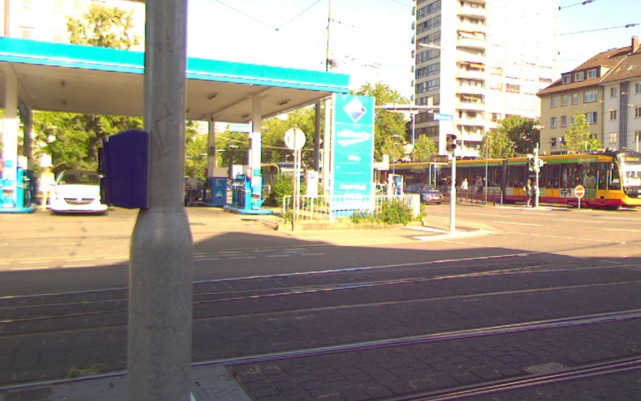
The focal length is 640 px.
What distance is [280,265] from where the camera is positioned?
33.6 feet

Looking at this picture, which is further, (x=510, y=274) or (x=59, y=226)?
(x=59, y=226)

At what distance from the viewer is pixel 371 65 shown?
108ft

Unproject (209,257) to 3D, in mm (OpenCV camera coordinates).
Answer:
(-1877, 959, 11744)

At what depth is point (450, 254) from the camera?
1140 centimetres

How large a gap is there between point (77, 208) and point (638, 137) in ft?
214

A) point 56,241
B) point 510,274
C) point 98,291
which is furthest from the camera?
point 56,241

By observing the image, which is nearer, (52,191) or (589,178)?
(52,191)

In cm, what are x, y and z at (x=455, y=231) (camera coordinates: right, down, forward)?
(380, 84, 1768)

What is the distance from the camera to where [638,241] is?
13.6 m

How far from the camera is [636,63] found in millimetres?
71378

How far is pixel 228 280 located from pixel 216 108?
83.5ft

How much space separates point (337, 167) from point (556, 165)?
24054 mm

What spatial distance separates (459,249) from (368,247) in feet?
6.56

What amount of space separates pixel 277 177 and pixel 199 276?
88.7ft

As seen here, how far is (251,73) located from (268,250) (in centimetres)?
1134

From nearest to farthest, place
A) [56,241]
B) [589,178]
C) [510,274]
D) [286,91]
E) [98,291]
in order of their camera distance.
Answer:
[98,291] → [510,274] → [56,241] → [286,91] → [589,178]

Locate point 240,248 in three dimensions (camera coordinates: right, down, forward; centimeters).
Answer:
(-156, 95, 1371)

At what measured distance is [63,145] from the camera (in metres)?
48.0

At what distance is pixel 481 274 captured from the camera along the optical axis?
8.91m

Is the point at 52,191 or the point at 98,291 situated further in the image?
the point at 52,191

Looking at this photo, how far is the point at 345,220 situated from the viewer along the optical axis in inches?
744

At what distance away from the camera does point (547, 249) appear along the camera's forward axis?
39.7 feet
